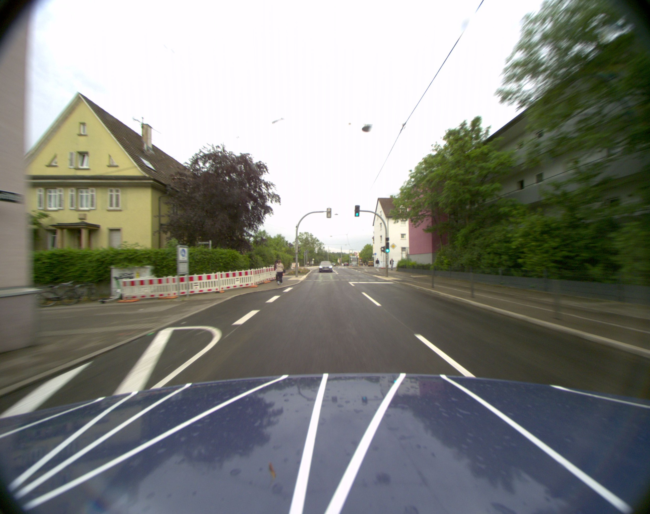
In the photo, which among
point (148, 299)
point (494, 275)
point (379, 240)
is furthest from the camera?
point (379, 240)

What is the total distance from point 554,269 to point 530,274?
1.57 m

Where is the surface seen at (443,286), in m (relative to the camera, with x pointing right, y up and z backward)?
(6.84, -1.60, -13.35)

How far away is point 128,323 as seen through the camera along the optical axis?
7.14 metres

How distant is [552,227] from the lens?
32.7ft

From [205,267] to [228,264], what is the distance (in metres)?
1.46

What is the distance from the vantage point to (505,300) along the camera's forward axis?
357 inches

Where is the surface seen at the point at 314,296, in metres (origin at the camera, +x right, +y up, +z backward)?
(-0.55, -1.69, -10.38)

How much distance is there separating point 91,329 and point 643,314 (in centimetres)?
1614

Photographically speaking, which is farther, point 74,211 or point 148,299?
point 74,211

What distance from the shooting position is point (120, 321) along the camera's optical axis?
7431 mm

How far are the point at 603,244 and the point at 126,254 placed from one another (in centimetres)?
2240

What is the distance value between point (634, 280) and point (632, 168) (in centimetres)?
523

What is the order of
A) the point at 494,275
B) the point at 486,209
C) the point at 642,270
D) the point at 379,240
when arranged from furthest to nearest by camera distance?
the point at 379,240 → the point at 486,209 → the point at 494,275 → the point at 642,270

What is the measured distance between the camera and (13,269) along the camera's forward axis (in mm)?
4459

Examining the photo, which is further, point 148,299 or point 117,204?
point 117,204

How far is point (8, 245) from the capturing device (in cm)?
439

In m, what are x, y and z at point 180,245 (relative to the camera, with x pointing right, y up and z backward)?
(-10.64, 1.01, -16.62)

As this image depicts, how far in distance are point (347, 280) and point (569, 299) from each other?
11.7 metres

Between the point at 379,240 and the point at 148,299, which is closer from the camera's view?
the point at 148,299

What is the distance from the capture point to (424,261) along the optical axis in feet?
80.6

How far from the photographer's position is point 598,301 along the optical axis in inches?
323

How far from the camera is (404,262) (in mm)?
28492
